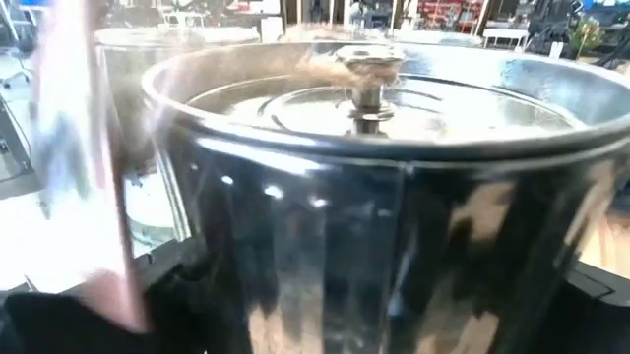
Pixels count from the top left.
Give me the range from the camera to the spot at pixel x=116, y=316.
5.2 cm
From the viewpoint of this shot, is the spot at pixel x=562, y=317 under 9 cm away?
yes
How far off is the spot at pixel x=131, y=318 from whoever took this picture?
5.5 cm
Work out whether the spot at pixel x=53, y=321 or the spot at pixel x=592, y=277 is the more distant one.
the spot at pixel x=592, y=277
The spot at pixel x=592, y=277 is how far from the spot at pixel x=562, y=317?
1.0 cm
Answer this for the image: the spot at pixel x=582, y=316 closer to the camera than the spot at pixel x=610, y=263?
yes
